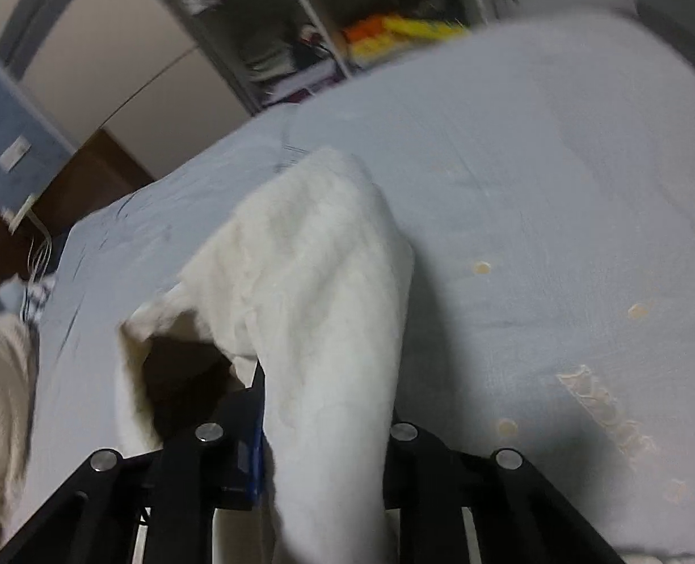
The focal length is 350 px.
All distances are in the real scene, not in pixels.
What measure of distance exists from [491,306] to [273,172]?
0.345 m

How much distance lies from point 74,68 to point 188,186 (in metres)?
1.039

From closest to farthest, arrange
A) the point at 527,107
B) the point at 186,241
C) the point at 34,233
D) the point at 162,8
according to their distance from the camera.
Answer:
1. the point at 527,107
2. the point at 186,241
3. the point at 162,8
4. the point at 34,233

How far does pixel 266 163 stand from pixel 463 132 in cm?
28.0

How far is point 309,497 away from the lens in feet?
0.217

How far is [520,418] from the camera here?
0.572 ft

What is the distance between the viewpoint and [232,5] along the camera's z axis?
0.998 m

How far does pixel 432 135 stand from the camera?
0.347 m

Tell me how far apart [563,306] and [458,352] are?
0.077 metres

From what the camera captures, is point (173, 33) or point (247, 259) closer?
point (247, 259)

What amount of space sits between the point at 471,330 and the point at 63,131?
1753mm

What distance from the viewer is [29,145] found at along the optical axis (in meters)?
1.020

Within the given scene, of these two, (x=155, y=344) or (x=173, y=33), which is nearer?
(x=155, y=344)

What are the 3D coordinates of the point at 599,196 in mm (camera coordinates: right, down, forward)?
(203, -66, 221)

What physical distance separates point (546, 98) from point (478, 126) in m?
0.093

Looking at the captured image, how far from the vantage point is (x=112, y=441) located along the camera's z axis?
302 mm

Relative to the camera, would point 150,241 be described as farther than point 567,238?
Yes

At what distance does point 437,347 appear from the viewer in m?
0.223

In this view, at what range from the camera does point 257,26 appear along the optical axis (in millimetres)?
1133

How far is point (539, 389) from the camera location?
0.178 meters

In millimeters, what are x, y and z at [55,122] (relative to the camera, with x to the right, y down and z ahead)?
(-1278, -733, 1045)

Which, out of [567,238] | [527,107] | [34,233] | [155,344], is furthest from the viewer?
[34,233]

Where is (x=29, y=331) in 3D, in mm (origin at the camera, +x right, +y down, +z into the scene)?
(-861, 139, 661)
